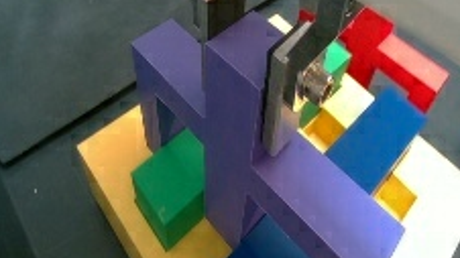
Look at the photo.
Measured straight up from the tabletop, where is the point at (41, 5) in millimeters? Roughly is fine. It's 71 millimetres up.
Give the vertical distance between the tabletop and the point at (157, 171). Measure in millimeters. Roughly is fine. It's 81 millimetres up.
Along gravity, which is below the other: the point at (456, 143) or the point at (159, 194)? It's the point at (456, 143).
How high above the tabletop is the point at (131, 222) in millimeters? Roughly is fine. Its height is 54 millimetres.
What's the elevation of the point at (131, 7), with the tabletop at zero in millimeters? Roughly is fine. Its height is 50 millimetres.
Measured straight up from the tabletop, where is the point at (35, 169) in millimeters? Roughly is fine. Its height is 0 millimetres.
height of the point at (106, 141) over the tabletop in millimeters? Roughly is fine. Its height is 54 millimetres.
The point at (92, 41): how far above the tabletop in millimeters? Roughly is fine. It's 42 millimetres up.
